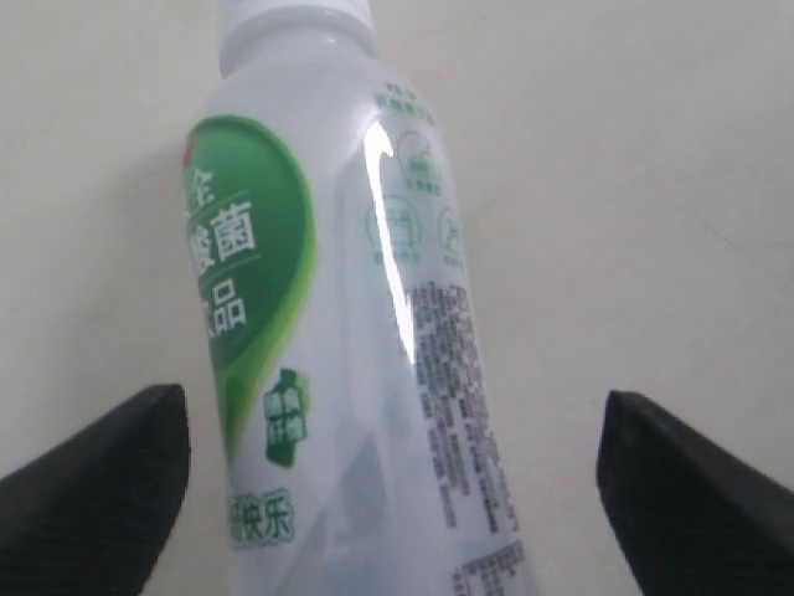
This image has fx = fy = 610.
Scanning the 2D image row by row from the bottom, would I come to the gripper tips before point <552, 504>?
no
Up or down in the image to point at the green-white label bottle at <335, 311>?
up
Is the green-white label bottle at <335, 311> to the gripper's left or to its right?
left
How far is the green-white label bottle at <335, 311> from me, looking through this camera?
4.3 inches
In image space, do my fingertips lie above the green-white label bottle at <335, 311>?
no
